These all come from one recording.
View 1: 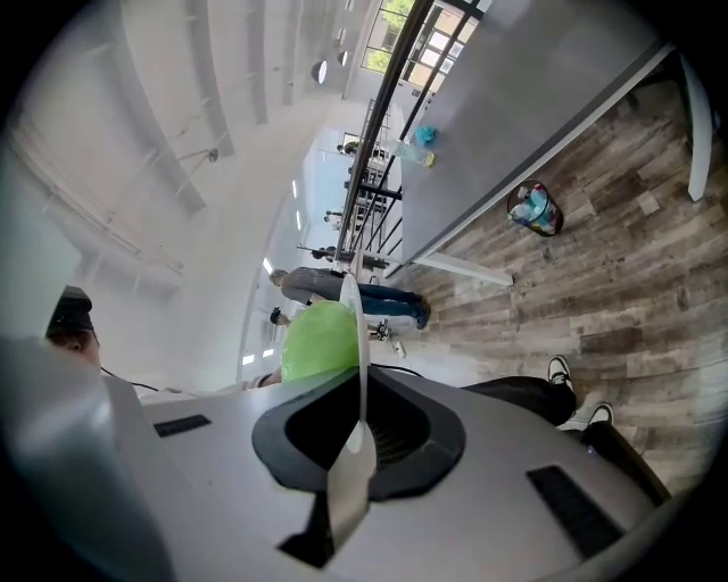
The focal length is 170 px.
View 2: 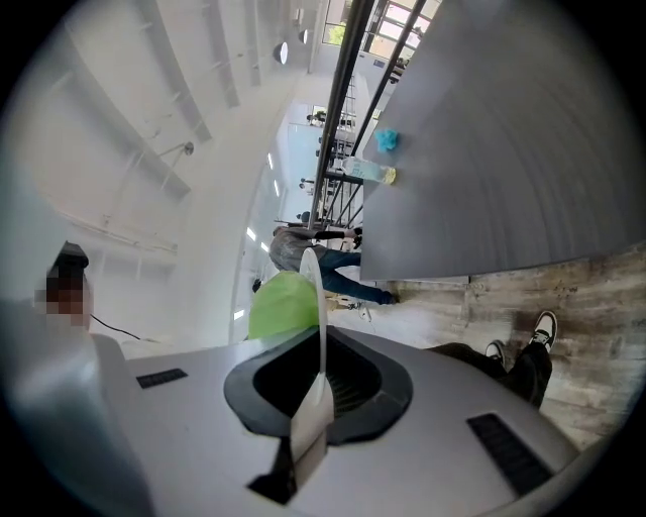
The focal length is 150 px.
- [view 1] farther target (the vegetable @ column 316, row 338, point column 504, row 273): Point column 504, row 273
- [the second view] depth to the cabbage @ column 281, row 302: 0.109 meters
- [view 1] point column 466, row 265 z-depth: 0.691 meters
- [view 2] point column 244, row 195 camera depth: 2.628 meters
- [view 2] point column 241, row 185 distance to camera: 2.634 meters
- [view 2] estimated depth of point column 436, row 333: 0.819 meters
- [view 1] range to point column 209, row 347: 1.849 meters
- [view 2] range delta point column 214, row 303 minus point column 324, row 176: 0.996 meters
